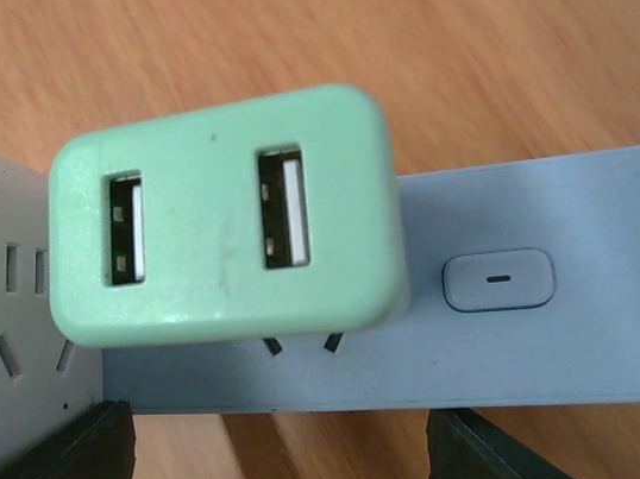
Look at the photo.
Reading the photo as a north-up map, which of the mint-green USB plug or the grey-blue power strip would you reach first when walking in from its northern edge?
The mint-green USB plug

If this photo were flipped top-to-bottom, which side of the grey-blue power strip would the mint-green USB plug be on: left or right?
Left

If this photo were flipped left to right, which half would the grey-blue power strip appear in, left or right?
Left

If I tell someone to run a cable straight from the camera to one object, which needs more cable, the mint-green USB plug or the grey-blue power strip?
The grey-blue power strip

When painting this scene from back to front, would the grey-blue power strip be painted before the mint-green USB plug?
Yes

